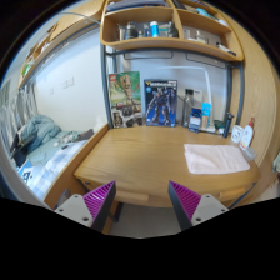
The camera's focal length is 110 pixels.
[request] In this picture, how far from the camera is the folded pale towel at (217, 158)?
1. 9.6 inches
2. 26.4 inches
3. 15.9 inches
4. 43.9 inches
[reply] 3
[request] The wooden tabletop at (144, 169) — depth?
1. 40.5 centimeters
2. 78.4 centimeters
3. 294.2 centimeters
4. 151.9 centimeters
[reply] 1
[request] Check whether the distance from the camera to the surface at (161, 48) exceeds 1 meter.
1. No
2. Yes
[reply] 1
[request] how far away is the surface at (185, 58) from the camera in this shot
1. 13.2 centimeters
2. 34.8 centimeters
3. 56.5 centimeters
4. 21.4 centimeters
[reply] 3
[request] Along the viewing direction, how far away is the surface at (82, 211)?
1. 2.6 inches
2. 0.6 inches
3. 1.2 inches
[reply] 1
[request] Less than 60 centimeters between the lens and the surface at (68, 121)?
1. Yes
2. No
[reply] 2
